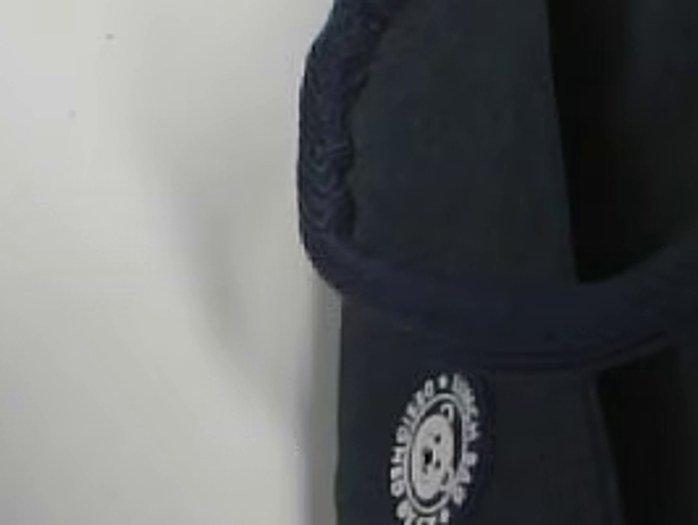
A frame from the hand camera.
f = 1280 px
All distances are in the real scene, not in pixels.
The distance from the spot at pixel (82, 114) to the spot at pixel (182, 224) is 30 millimeters.
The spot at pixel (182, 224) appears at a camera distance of 234 millimeters.
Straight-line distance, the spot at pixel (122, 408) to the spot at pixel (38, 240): 35 millimeters.
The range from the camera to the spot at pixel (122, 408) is 222 millimeters.
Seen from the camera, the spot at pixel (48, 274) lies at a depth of 230 millimeters.
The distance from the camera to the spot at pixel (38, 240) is 232 millimeters.
